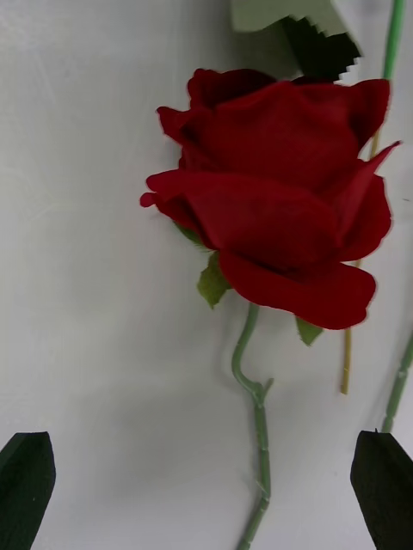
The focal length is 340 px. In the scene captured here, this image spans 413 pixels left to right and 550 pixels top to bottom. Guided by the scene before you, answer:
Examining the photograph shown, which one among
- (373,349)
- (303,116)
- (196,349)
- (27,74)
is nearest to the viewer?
(303,116)

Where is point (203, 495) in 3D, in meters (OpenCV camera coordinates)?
(-0.001, 0.122, 0.184)

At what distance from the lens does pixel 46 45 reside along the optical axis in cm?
11.5

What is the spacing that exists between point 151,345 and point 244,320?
46 mm

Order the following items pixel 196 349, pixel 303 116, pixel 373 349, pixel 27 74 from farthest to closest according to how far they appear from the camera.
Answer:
pixel 373 349 → pixel 196 349 → pixel 27 74 → pixel 303 116

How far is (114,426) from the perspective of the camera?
0.158 metres

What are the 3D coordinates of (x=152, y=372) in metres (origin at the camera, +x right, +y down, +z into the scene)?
(-0.024, 0.045, 0.157)

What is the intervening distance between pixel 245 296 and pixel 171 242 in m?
0.055

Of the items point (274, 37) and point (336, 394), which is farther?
point (336, 394)

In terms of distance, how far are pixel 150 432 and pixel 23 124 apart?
5.68 inches

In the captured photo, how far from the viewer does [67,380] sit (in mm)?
147

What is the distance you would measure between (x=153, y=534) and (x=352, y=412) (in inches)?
5.19

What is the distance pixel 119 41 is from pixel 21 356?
12.8 cm

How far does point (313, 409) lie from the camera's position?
19.1 centimetres

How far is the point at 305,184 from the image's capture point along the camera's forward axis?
3.36 inches

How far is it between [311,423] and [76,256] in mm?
158

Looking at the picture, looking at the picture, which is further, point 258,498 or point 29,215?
point 258,498

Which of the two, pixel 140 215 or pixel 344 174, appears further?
pixel 140 215

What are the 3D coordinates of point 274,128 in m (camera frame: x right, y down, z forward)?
(0.017, -0.036, 0.082)

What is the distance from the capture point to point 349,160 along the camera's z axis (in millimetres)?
85

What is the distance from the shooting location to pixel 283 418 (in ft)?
0.613

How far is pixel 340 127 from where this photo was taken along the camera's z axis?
82mm

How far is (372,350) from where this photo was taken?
0.634 ft
